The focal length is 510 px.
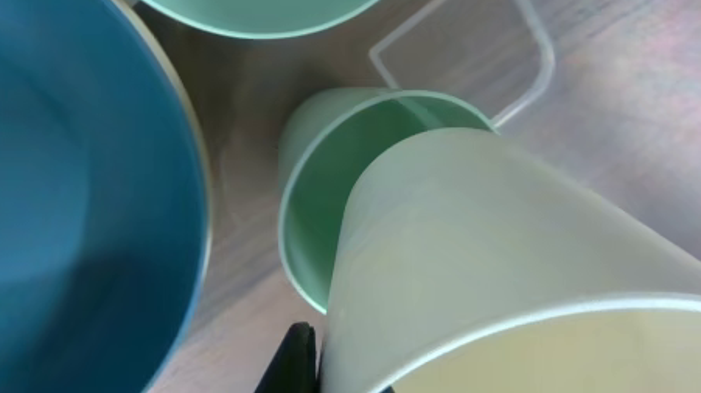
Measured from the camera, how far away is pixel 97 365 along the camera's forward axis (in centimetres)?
19.0

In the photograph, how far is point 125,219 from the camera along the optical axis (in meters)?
0.19

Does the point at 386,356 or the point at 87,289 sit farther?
the point at 87,289

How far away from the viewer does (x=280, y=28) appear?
0.511 feet

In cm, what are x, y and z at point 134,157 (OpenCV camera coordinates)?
(-7.9, -1.4, 18.1)

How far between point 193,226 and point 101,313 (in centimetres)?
6.5

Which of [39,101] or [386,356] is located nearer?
[386,356]

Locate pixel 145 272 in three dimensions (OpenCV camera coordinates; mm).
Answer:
(-78, 29, 191)

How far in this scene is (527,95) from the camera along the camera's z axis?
25.5cm

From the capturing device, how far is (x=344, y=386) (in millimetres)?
71

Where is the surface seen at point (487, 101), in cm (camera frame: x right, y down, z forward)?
(6.8, -4.7, 25.1)

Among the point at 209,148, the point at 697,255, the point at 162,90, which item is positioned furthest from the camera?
the point at 697,255

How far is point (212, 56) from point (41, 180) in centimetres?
8.4

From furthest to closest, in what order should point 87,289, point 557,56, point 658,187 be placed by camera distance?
point 658,187 > point 557,56 > point 87,289

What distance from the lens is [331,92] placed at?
0.22 meters

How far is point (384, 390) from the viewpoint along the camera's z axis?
0.07 metres

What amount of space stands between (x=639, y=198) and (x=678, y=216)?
0.108 ft

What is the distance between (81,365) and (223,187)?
9.2 centimetres

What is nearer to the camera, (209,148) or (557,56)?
(209,148)

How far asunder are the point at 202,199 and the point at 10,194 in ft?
0.28

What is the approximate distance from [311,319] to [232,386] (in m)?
0.06

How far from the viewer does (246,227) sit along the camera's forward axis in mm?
244

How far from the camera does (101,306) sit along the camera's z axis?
0.20 m
